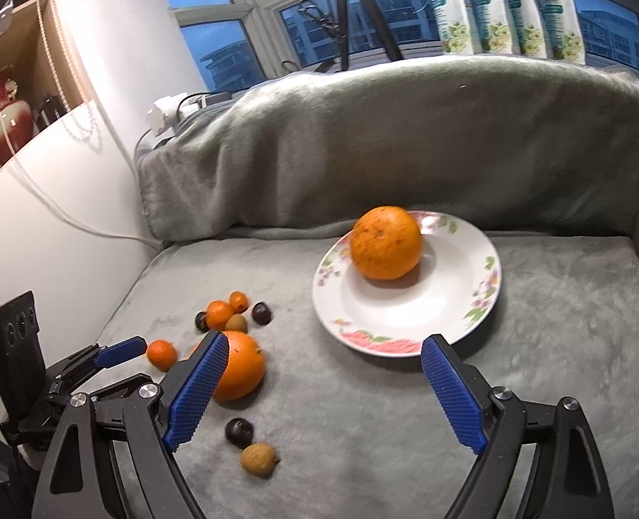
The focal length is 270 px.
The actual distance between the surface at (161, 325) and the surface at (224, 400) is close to 20.3 cm.
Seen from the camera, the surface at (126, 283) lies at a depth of 46.6 cm.
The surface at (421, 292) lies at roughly 24.8 cm from the camera.
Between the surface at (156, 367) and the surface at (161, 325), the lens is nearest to the surface at (156, 367).
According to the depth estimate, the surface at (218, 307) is 29.4 cm from the camera.
